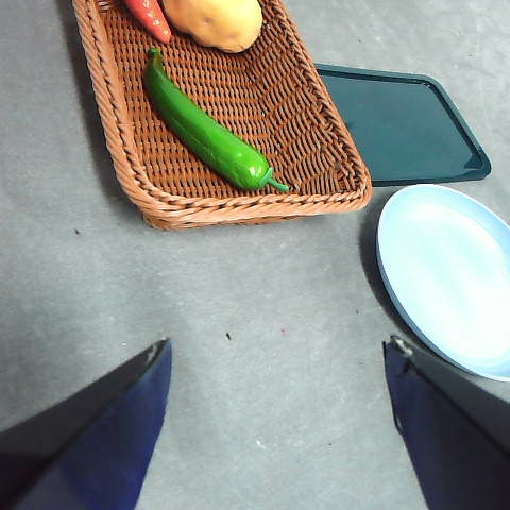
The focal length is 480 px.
The alignment correction needed for the long glossy green pepper at pixel (206, 134) in the gripper's own frame is 6 cm to the left and 3 cm up.
Laterally, the blue plate at pixel (469, 278) lies away from the gripper tips by 18 cm to the right.
Counting only the direction the gripper points, the blue plate at pixel (469, 278) is ahead of the jaw tips by 32 cm.
The off-center distance of the brown wicker basket at pixel (124, 128) from the gripper centerline is 10 cm to the left.
The lateral shift required before the jaws line up with the red-orange carrot-shaped vegetable at pixel (150, 16) is 11 cm to the left.
The up/down offset of the brown wicker basket at pixel (124, 128) from the tool axis, in the gripper frame, is 4 cm up.
